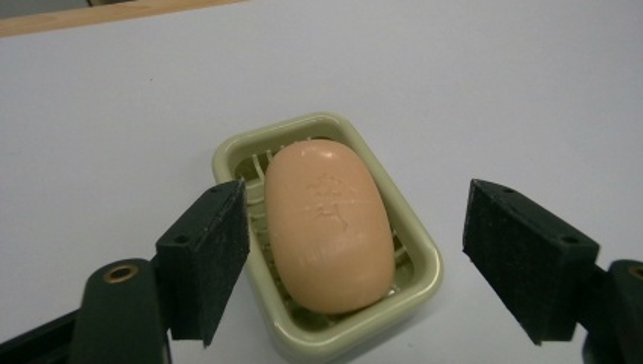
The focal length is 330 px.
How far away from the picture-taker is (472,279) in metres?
0.180

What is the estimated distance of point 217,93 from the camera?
0.810ft

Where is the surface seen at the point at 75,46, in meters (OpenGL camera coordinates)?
(-0.202, 0.111, -0.267)

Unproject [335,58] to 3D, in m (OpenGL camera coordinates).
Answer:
(0.012, 0.105, -0.280)

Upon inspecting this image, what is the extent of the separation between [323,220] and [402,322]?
0.070 meters

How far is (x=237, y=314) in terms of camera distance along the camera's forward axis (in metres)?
0.161

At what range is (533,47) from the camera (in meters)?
0.308

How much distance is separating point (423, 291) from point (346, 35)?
0.240 metres

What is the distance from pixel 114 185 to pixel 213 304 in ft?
0.522

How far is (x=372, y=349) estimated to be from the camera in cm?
15.7

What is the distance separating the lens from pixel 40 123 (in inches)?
8.65

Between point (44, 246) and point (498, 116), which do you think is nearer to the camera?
point (44, 246)

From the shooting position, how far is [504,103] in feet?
0.859

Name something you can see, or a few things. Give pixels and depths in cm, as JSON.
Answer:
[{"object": "peach oval bar", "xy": [329, 223], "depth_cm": 14.4}, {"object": "pale green dish", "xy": [423, 263], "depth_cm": 15.2}]

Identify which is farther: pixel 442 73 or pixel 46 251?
pixel 442 73

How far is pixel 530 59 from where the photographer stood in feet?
0.977

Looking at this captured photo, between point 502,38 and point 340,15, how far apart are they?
0.157 meters

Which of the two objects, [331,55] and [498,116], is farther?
[331,55]
